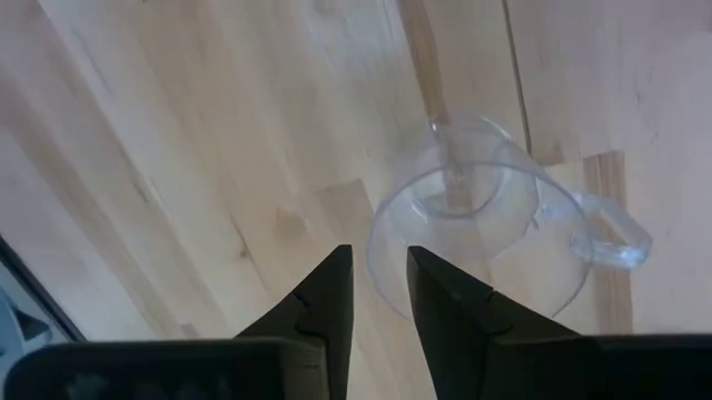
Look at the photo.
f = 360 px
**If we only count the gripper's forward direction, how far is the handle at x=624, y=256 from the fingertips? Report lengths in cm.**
It's 8.0 centimeters.

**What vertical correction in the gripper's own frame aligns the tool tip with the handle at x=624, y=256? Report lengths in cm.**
Shift 4.5 centimeters down.

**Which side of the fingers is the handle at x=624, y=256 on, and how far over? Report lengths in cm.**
Close to 14.0 centimeters to the right.

